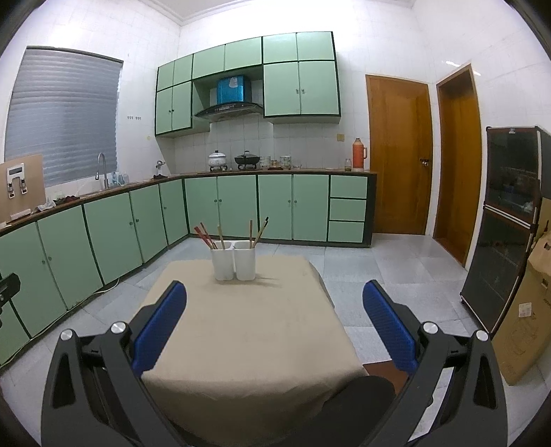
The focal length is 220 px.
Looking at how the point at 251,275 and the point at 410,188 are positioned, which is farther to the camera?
the point at 410,188

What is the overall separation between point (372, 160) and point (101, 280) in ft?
10.08

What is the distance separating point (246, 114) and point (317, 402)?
281.8 cm

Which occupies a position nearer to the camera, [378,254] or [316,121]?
[378,254]

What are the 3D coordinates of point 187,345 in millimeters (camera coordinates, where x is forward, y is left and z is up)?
(424, 209, -292)

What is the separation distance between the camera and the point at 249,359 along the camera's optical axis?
39.9 centimetres

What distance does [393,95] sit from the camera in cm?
202.7

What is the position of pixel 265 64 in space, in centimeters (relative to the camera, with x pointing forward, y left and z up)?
(188.6, 11.0, 174.2)

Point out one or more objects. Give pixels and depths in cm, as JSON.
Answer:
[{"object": "table", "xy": [246, 331], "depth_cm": 48.7}]

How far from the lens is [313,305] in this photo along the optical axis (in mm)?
584

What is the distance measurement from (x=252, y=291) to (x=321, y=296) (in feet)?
0.70

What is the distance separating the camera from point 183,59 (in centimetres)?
202.8

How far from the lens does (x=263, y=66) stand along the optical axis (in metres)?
1.91

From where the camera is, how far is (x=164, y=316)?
3.59 inches

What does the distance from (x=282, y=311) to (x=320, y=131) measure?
2.35 metres

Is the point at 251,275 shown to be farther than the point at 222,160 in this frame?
No

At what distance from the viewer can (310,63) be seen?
178.3cm

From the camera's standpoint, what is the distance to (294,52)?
5.816 ft
